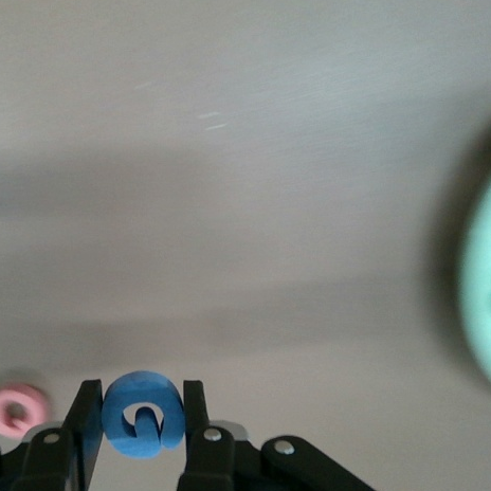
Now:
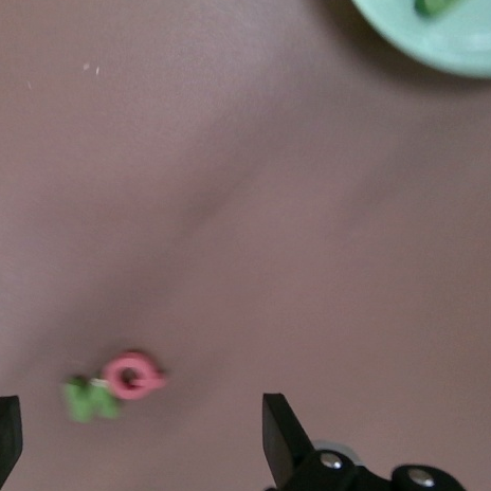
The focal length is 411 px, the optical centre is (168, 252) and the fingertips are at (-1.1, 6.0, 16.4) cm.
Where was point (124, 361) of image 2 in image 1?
[22, 397]
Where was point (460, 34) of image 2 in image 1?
out of view
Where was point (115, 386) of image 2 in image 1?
out of view
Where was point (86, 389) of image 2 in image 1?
out of view
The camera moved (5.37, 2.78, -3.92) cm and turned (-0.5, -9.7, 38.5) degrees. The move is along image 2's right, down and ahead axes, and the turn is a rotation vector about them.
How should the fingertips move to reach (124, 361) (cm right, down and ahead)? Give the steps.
Match in image 1: (22, 397)
Lens distortion: small
Corrected for the turn = (22, 397) rotated by (0.5, 9.7, -38.5) degrees = (208, 426)
Shift in x = 208 − 124 = 84 px
Pixels from centre = 208 − 168 = 40 px
Depth = (focal length × move right − pixels from centre × move ahead) ÷ shift = (411 × 5.37 − 40 × (-3.92)) ÷ 84 = (2207.07 − (-156.8)) ÷ 84 = 2363.87 ÷ 84 = 28.1 cm
Right of the camera = (x − centre x) × depth ÷ focal length = (124 − 168) × 28.1 ÷ 411 = -3.0 cm
Down from the camera = (y − centre y) × depth ÷ focal length = (361 − 252) × 28.1 ÷ 411 = 7.5 cm
Offset = (right, down, depth) − fingertips = (-3.0, 7.5, 28.1) − (-1.1, 6.0, 16.4) = (-1.9, 1.5, 11.7) cm
Is that point where the fingertips would close? no
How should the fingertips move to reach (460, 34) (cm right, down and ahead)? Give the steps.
Match in image 1: out of view, so can't triangulate
Depth by eye ≈ 21.9 cm
Right of the camera ≈ 15.8 cm
Down from the camera ≈ -11.8 cm
Offset = (right, down, depth) − fingertips = (15.8, -11.8, 21.9) − (-1.1, 6.0, 16.4) = (16.9, -17.8, 5.5) cm
Is that point where the fingertips would close? no
